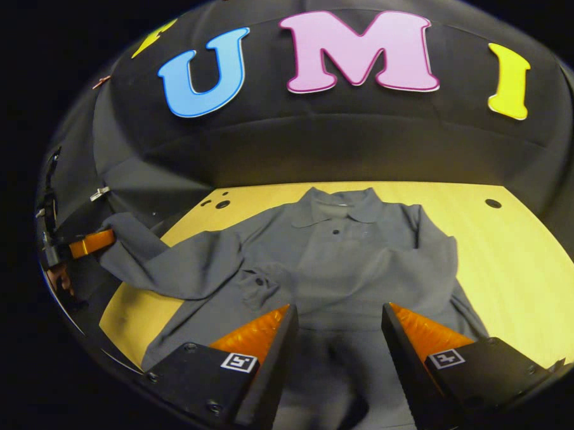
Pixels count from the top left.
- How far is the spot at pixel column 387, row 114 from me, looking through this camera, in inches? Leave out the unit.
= 15.5
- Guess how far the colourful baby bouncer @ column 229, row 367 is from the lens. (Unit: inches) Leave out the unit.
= Not in this picture.
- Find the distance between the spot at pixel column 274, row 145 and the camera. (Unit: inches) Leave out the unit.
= 21.9
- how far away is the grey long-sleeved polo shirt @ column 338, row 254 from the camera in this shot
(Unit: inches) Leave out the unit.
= 13.3
